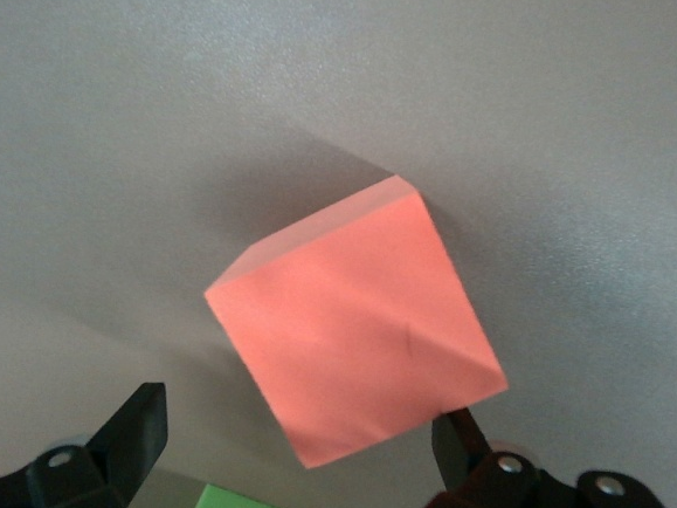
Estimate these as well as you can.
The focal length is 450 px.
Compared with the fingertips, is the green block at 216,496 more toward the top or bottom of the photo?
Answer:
Bottom
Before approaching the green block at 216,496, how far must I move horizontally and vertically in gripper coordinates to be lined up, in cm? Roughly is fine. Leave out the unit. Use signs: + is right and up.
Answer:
[-4, -6]
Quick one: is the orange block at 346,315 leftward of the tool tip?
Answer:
No
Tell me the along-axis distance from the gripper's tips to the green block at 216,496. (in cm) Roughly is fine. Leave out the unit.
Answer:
3
